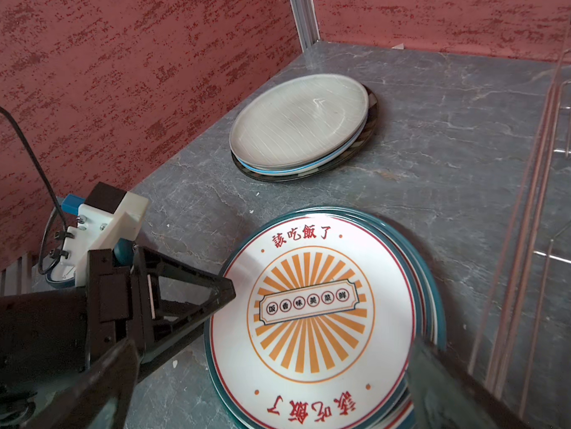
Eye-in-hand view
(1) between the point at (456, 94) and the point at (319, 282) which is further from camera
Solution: The point at (456, 94)
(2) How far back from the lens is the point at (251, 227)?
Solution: 0.365 meters
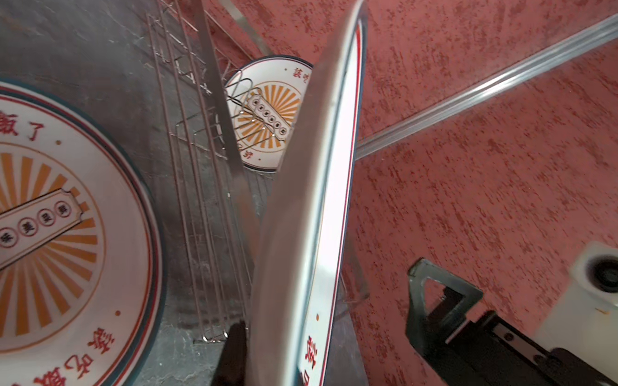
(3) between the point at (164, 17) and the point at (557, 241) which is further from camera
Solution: The point at (557, 241)
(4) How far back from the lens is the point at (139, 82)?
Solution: 0.339 meters
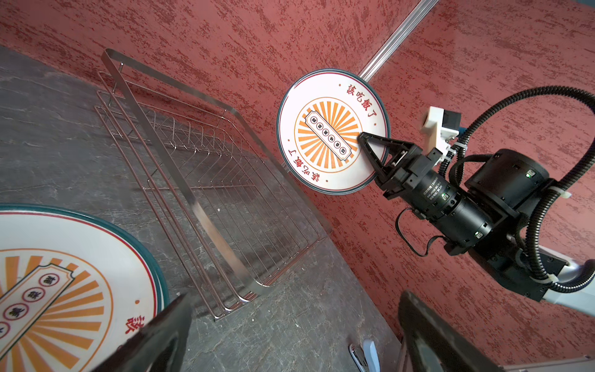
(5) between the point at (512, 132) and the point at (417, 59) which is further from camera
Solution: The point at (417, 59)
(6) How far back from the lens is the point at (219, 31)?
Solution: 0.482 meters
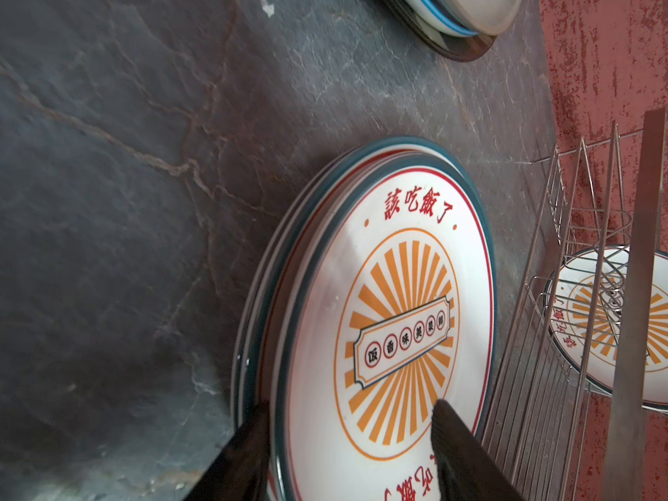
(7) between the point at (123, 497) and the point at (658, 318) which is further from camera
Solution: The point at (658, 318)
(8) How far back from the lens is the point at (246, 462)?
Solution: 0.074 meters
